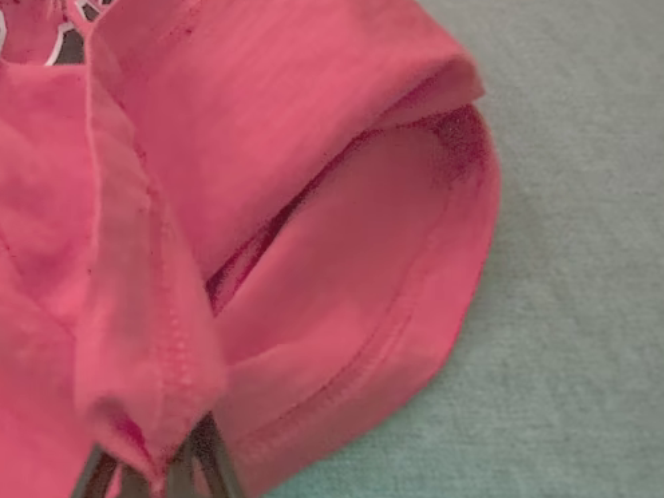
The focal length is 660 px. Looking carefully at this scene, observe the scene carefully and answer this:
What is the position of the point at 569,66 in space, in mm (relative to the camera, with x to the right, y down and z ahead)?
(77, -60, 264)

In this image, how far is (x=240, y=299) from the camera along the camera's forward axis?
0.15 meters

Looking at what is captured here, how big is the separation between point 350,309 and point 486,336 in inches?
1.36

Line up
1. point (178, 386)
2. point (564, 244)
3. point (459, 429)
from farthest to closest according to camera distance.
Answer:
point (564, 244)
point (459, 429)
point (178, 386)

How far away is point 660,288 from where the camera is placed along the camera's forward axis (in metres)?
0.19

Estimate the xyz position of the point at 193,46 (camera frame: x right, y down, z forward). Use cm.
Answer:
(-3.5, -5.2, 17.5)

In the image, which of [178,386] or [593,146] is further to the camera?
[593,146]

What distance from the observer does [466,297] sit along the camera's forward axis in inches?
6.62

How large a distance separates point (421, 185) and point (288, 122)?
0.04m

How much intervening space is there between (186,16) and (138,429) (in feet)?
0.41

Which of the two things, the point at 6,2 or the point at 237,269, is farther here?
the point at 6,2

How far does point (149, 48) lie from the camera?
0.568 ft

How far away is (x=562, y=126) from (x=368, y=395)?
0.413 ft

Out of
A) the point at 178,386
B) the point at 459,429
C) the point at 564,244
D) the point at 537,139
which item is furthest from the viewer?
the point at 537,139

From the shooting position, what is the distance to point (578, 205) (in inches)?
8.17

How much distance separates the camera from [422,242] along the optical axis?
0.574ft

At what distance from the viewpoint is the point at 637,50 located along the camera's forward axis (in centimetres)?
27.8

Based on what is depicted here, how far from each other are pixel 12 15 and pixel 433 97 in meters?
0.13

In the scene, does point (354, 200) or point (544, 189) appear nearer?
point (354, 200)

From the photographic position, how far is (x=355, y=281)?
0.16 m

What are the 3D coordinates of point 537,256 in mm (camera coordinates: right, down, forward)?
(51, 3, 191)

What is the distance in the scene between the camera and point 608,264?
0.19 m

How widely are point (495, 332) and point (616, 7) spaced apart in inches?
7.35
